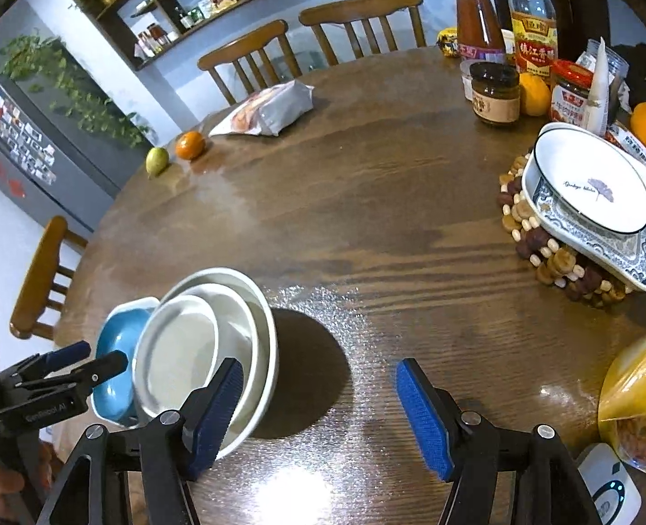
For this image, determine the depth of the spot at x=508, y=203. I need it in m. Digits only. 0.197
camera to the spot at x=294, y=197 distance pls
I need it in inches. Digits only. 12.0
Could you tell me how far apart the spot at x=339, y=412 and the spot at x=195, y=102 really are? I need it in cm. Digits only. 171.7
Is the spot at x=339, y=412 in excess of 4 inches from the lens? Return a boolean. True
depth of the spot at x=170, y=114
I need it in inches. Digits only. 48.0
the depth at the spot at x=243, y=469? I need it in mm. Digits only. 166
